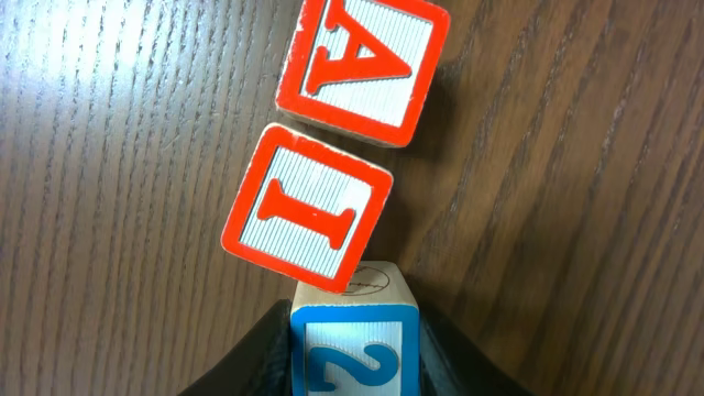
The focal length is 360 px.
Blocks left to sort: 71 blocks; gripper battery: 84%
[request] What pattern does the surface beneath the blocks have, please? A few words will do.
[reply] Dark wood grain streaks
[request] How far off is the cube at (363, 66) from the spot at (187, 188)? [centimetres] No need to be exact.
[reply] 6 centimeters.
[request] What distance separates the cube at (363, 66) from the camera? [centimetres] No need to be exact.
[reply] 7 centimeters.
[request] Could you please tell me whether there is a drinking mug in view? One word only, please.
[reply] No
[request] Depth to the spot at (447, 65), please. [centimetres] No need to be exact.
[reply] 10 centimeters.
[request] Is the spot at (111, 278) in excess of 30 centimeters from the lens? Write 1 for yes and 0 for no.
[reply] 0
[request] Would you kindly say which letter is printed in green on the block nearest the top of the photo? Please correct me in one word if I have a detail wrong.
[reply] Red
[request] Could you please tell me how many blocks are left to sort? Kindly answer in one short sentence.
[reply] There are 71 blocks left to sort.
